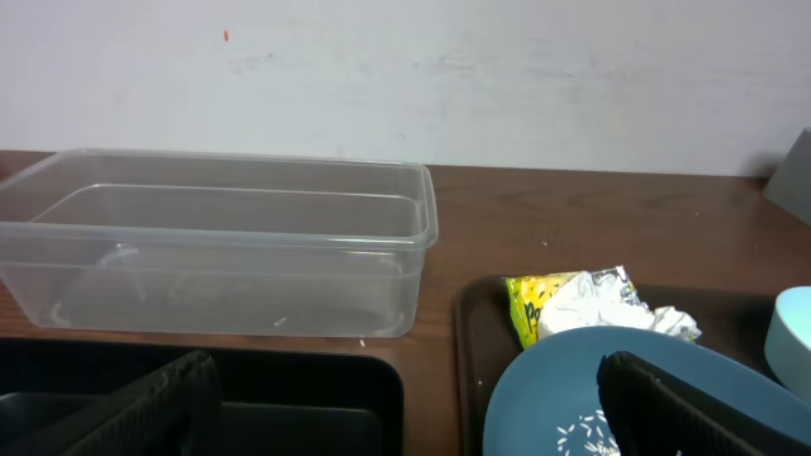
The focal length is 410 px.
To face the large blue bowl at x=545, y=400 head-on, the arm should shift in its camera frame down.
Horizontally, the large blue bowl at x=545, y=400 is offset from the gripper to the right.
